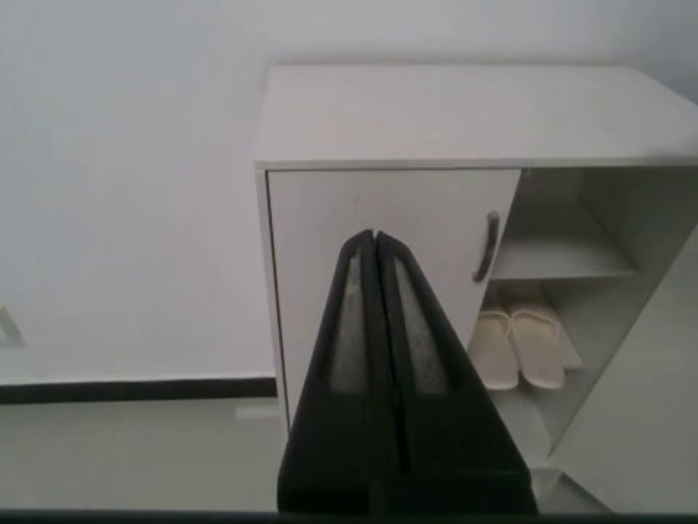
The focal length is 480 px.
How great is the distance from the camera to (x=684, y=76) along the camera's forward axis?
2.635 feet

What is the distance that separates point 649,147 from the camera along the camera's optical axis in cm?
52.8

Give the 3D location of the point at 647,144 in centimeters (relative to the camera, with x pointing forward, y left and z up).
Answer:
(53.4, -33.1, 13.0)

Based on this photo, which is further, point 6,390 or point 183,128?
point 6,390

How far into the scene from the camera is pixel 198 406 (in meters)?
1.20

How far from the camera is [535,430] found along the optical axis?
1.04 m

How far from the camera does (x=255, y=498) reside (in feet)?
3.46

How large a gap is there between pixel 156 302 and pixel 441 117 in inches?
28.40

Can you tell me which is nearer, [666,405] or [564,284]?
[666,405]

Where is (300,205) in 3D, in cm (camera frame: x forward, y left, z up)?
(49.9, 5.2, 5.9)

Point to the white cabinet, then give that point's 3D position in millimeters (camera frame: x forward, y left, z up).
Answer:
(483, 117), at (574, -160, 173)

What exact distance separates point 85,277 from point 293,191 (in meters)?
0.66

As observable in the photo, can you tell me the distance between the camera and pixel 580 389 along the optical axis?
884 millimetres

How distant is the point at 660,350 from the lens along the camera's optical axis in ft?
2.33

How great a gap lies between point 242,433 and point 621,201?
37.58 inches

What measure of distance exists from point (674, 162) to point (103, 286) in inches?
38.37

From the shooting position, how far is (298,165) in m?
0.47

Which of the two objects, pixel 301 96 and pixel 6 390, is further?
pixel 6 390
